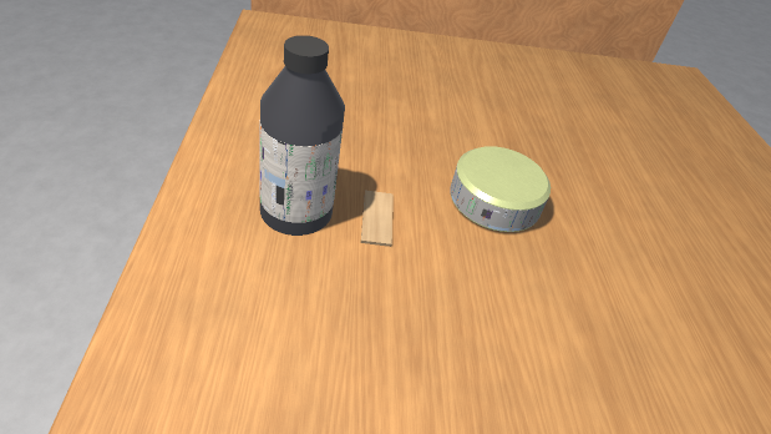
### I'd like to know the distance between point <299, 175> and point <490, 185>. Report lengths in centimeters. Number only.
16.9

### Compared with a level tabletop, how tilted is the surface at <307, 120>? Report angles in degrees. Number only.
60

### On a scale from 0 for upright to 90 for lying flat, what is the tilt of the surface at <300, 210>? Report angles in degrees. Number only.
0

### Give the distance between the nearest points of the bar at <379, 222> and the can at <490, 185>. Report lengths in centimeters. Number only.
5.4

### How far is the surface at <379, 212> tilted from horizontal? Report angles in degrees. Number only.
0

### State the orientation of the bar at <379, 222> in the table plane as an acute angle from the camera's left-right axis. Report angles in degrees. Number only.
88

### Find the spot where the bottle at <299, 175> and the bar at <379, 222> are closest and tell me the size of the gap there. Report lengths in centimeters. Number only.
2.6

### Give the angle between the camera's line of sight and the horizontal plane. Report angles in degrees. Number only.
44

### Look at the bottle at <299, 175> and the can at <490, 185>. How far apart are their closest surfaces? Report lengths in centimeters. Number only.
11.0

